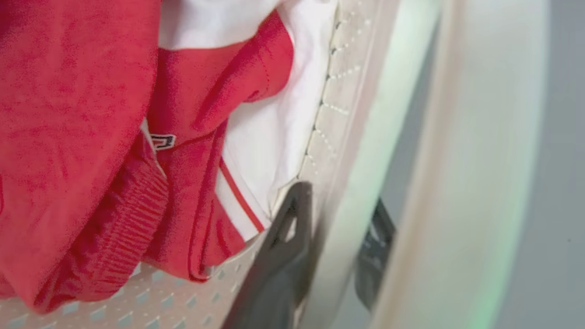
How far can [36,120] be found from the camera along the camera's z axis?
0.180 meters

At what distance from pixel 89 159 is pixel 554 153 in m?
0.382

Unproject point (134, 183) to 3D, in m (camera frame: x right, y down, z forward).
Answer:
(-0.076, 0.009, 0.193)

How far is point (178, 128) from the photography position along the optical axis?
209mm

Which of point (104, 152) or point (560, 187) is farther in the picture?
point (560, 187)

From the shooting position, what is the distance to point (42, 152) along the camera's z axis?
7.09 inches

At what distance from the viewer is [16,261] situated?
0.176 metres

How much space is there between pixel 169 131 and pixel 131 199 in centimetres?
4.1

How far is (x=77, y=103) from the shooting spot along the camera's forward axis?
0.180 metres

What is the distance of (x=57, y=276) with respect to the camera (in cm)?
18.0

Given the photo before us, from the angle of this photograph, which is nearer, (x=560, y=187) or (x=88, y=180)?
(x=88, y=180)

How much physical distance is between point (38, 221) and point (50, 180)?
0.062 feet

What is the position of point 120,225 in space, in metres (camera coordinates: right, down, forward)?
(-0.080, 0.029, 0.187)

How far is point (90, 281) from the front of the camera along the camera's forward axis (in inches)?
7.11

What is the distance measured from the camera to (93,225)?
18.7cm

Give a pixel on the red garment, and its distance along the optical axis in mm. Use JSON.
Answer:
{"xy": [24, 89], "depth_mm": 179}

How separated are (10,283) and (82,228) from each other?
37 mm
